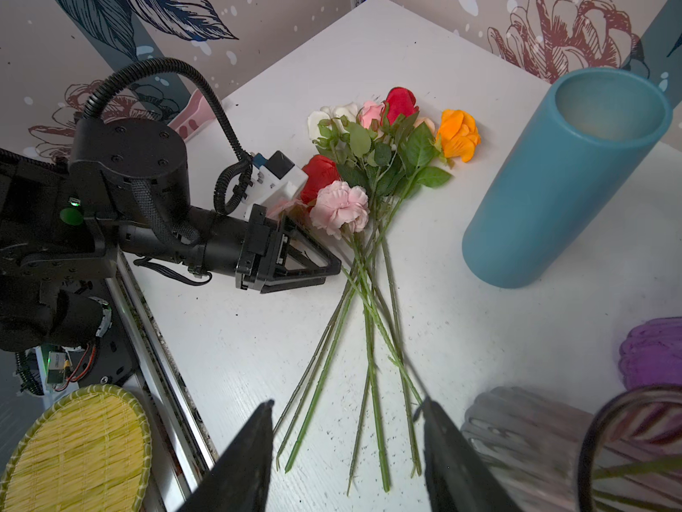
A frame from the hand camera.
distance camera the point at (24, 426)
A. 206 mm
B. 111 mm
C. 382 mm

C. 382 mm

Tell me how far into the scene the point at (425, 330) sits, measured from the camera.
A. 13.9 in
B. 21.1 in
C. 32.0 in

A. 13.9 in

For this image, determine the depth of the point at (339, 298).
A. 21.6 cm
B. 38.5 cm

B. 38.5 cm

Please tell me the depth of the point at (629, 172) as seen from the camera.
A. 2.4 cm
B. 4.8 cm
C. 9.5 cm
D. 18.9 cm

D. 18.9 cm

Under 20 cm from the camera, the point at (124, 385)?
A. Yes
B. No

B. No

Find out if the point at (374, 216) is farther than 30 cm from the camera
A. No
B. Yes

B. Yes

